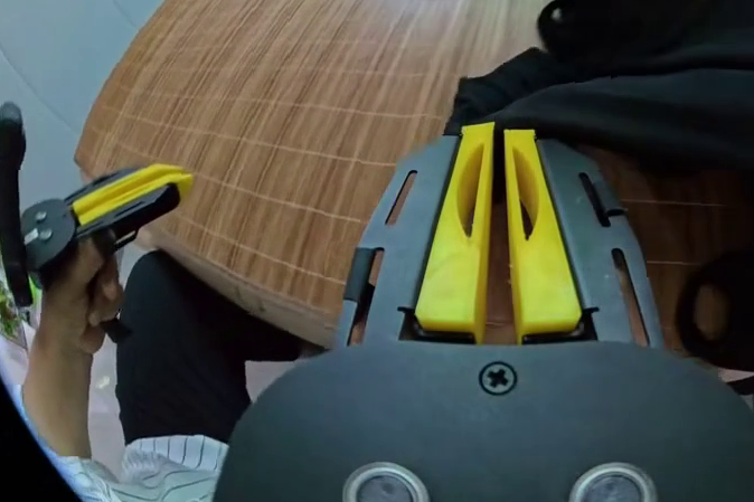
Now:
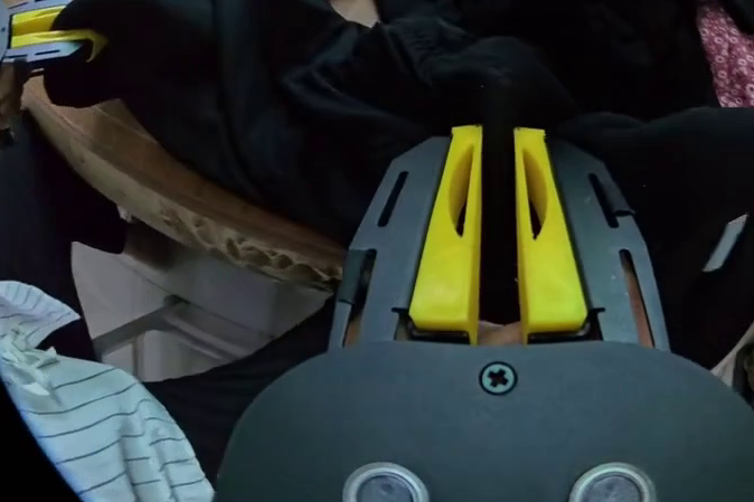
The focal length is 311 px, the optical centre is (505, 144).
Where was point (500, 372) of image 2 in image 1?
on the gripper
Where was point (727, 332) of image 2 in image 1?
out of view
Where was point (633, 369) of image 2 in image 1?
on the gripper
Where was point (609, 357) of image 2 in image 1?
on the gripper
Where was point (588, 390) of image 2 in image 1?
on the gripper
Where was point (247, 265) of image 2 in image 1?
hidden
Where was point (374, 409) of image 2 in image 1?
on the gripper
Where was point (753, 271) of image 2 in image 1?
out of view
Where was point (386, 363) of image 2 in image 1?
on the gripper
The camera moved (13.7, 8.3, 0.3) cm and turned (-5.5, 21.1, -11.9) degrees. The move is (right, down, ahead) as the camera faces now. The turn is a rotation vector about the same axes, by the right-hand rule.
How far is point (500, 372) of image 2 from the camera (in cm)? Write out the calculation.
Match in image 1: it moves with the camera, so can't triangulate
Estimated depth ≈ 4.7 cm
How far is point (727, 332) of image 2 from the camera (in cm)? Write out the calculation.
Match in image 1: out of view, so can't triangulate
Estimated depth ≈ 36.9 cm
